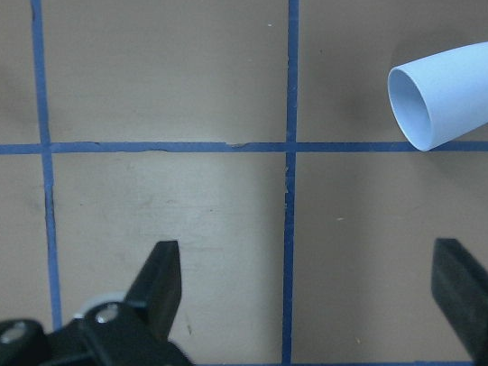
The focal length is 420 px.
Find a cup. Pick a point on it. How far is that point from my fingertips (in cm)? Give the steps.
Where the fingertips would meet: pixel (305, 250), depth: about 15.9 cm
Cup: pixel (446, 93), depth: about 33.4 cm
Ahead = object depth - fingertip depth = 33.4 - 15.9 = 17.5 cm
Right of the fingertips: about 12.5 cm
Down from the fingertips: about -8.2 cm
Total distance = sqrt(ahead^2 + right^2 + down^2) = sqrt(17.5^2 + 12.5^2 + (-8.2)^2) = 23.0 cm
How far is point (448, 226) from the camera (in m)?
0.43
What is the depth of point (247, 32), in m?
0.39
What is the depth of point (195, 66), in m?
0.40
